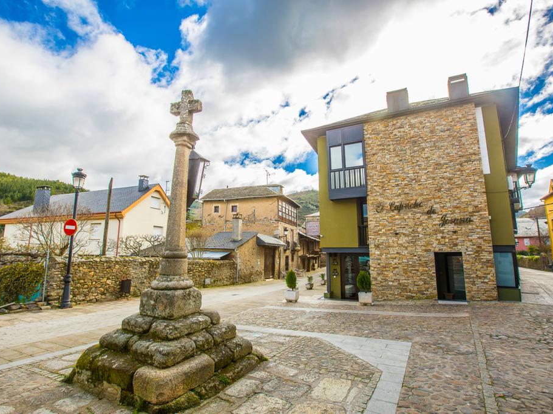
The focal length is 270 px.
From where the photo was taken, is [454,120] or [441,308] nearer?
[441,308]

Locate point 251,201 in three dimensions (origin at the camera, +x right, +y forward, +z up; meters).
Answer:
(-2.79, 29.82, 0.59)

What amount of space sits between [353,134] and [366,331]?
29.2 ft

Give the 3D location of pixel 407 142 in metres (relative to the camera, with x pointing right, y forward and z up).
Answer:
(5.43, 11.49, 2.69)

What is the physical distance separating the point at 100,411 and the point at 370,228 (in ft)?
34.2

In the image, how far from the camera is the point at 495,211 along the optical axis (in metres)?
10.3

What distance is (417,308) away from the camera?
9149 millimetres

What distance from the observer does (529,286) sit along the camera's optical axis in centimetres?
1435

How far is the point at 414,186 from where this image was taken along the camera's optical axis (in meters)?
11.1

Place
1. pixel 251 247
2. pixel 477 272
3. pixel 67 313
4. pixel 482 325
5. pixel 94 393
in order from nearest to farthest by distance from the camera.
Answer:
pixel 94 393, pixel 482 325, pixel 67 313, pixel 477 272, pixel 251 247

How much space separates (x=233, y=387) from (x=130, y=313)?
6507mm

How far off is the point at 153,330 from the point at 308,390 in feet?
6.46

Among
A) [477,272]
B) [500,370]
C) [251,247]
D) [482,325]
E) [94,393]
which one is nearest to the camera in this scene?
[94,393]

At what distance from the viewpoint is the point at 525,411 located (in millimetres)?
2914

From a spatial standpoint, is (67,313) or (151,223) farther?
(151,223)

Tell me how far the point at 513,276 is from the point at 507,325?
4.36 m

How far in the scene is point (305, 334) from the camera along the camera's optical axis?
6.08 meters

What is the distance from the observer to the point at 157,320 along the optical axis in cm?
337

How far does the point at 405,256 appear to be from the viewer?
10764 mm

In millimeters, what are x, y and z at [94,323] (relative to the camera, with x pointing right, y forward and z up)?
(-4644, 6958, -2980)

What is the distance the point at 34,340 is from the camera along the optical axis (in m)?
5.35

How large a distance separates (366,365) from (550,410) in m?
1.99

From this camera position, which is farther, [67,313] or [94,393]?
[67,313]
